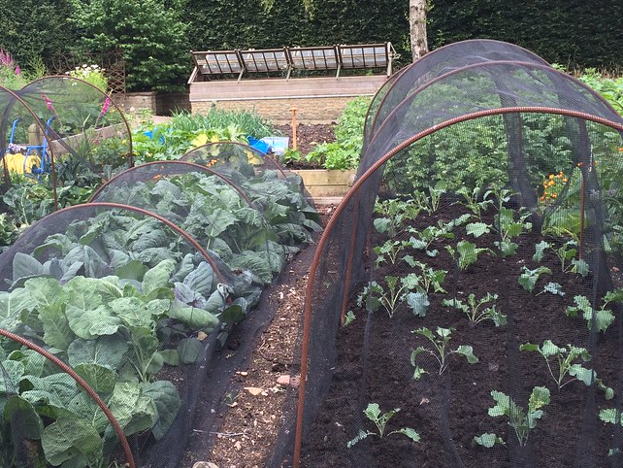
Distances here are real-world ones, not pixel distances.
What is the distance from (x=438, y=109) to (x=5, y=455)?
2.13 meters

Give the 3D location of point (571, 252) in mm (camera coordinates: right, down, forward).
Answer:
(1388, 97, 3784)

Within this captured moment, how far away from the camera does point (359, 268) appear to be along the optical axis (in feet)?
12.5

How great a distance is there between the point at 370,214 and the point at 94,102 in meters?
4.11

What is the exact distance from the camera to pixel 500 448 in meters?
2.61

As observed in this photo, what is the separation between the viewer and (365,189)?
2993 mm

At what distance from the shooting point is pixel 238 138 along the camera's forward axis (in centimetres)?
759

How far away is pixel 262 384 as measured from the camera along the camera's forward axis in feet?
11.5

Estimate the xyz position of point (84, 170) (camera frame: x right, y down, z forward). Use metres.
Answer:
(-2.12, -0.59, 6.24)

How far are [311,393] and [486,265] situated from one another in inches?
73.5

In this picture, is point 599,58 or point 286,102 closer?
point 286,102

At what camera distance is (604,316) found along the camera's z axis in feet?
9.69

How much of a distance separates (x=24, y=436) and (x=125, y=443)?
36 centimetres

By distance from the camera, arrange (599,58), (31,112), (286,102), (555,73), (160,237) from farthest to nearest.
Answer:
1. (599,58)
2. (286,102)
3. (31,112)
4. (160,237)
5. (555,73)

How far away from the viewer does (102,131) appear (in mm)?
6605

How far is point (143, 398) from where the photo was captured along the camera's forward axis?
254cm

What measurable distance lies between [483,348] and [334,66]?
994 cm

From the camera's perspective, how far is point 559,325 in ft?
11.1

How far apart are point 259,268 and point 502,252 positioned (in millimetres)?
1553

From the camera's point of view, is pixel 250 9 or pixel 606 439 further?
pixel 250 9

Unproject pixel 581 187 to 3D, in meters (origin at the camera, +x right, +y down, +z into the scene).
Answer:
(1.21, -0.21, 3.17)

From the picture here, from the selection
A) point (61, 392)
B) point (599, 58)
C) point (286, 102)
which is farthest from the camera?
point (599, 58)

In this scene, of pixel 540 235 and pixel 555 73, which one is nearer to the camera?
pixel 555 73
